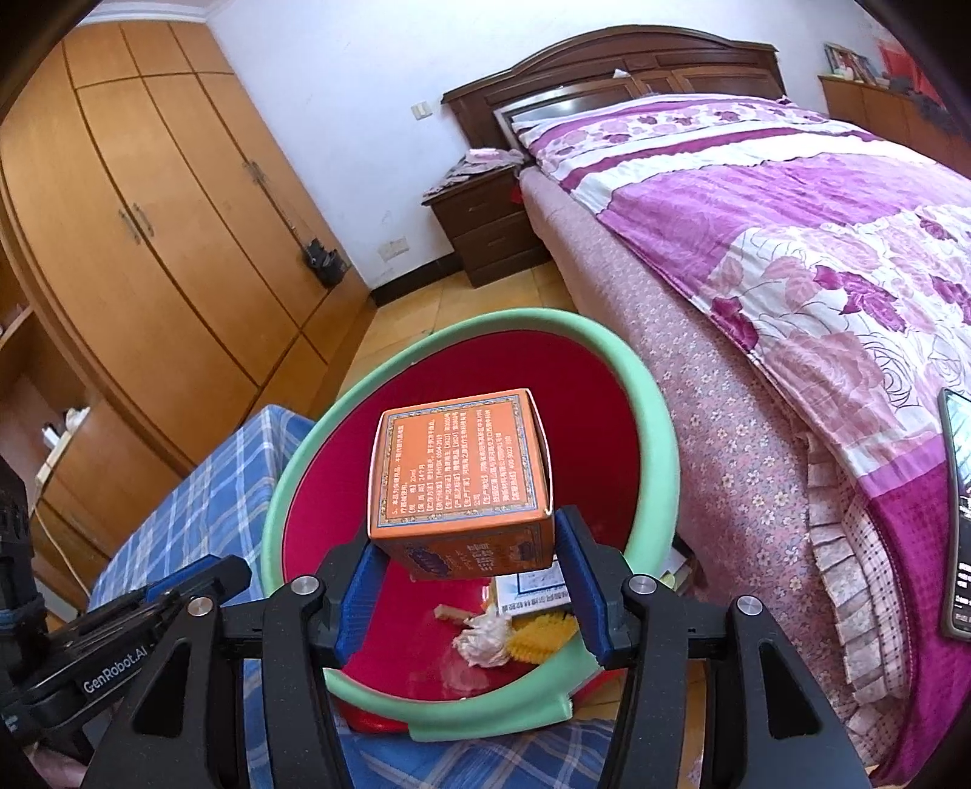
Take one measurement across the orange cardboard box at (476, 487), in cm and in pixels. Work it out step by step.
Actual span ~ 5.0 cm
Edges: (367, 505), (551, 475)
Apparent span = sqrt((551 - 367)**2 + (505 - 475)**2) = 186 px
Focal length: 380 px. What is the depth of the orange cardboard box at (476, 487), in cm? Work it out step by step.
Depth = focal length * actual span / apparent span = 380 * 5.0 / 186 = 10.2 cm
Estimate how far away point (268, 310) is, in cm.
127.0
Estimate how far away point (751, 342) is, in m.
0.255
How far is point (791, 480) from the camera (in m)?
0.194
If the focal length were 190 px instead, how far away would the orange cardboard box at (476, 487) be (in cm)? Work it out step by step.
Depth = focal length * actual span / apparent span = 190 * 5.0 / 186 = 5.1 cm
